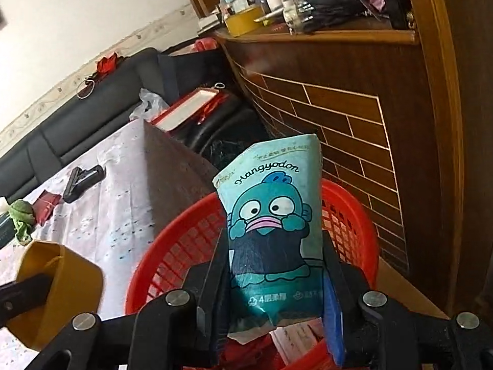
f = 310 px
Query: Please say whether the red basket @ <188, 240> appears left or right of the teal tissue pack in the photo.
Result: left
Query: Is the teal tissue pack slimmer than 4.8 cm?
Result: yes
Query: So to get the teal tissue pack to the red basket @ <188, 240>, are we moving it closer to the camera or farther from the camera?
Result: farther
